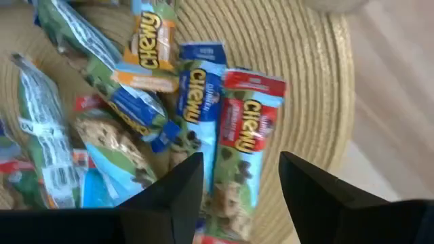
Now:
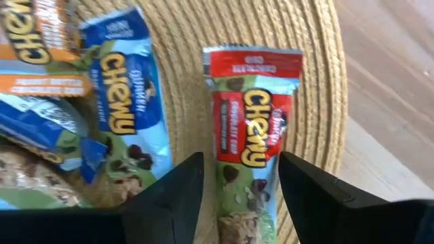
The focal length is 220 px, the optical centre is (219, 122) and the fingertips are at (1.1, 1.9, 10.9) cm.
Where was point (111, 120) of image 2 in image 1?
[185, 111]
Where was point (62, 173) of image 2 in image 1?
[140, 143]
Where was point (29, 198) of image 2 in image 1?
[117, 158]
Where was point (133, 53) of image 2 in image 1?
[212, 72]
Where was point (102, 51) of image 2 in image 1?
[193, 65]
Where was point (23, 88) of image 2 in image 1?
[136, 83]
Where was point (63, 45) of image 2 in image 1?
[168, 59]
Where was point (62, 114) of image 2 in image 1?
[156, 103]
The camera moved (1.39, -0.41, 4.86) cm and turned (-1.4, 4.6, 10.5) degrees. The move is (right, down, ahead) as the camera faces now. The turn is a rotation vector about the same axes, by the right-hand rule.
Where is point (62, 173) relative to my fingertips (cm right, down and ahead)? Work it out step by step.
In image 1: (140, 143)
Lens distortion: small
With the camera's turn undone = (140, 143) rotated by (1.4, -4.6, -10.5) degrees = (125, 154)
Shift in x = 125 - 62 = 63 px
Pixels from centre = 125 - 219 = -94 px
Depth = (focal length × move right - pixels from centre × move ahead) / shift = (220 × 1.39 - (-94) × 4.86) / 63 = (305.8 - (-456.84)) / 63 = 762.64 / 63 = 12.1 cm
Right of the camera = (x - centre x) × depth / focal length = (62 - 219) × 12.1 / 220 = -8.6 cm
Down from the camera = (y - centre y) × depth / focal length = (173 - 122) × 12.1 / 220 = 2.8 cm
Offset = (right, down, depth) - fingertips = (-8.6, 2.8, 12.1) - (1.1, 1.9, 10.9) = (-9.7, 0.9, 1.2) cm
Between the fingers? no
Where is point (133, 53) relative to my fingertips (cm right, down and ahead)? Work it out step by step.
In image 1: (212, 72)
Lens distortion: small
With the camera's turn undone = (212, 72) rotated by (1.4, -4.6, -10.5) degrees = (185, 70)
Shift in x = 185 - 133 = 52 px
Pixels from centre = 185 - 219 = -34 px
Depth = (focal length × move right - pixels from centre × move ahead) / shift = (220 × 1.39 - (-34) × 4.86) / 52 = (305.8 - (-165.24)) / 52 = 471.04 / 52 = 9.1 cm
Right of the camera = (x - centre x) × depth / focal length = (133 - 219) × 9.1 / 220 = -3.6 cm
Down from the camera = (y - centre y) × depth / focal length = (53 - 122) × 9.1 / 220 = -2.9 cm
Offset = (right, down, depth) - fingertips = (-3.6, -2.9, 9.1) - (1.1, 1.9, 10.9) = (-4.7, -4.8, -1.8) cm
Between the fingers? no
